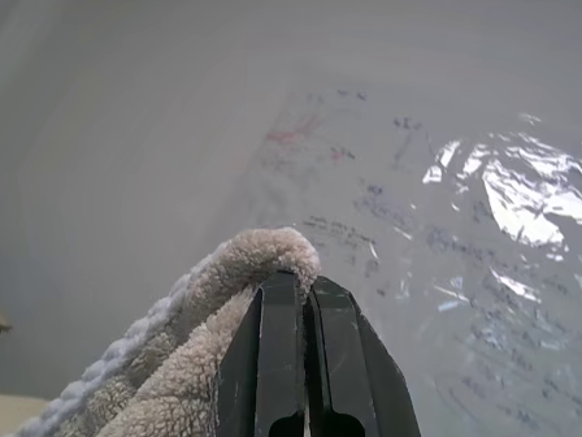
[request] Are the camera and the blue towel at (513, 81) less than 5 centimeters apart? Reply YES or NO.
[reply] No blue towel in this image.
[request] Distance between the spot at pixel (179, 213) and the spot at pixel (331, 108) please
[reply] Approx. 57 centimeters.
[request] Checking: how far is the towel at (163, 416) from my camera right now?
[reply] Approx. 12 centimeters.
[request] distance from the spot at pixel (539, 134) to the spot at pixel (121, 276)?
[reply] Approx. 127 centimeters.
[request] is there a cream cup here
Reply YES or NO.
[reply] NO.
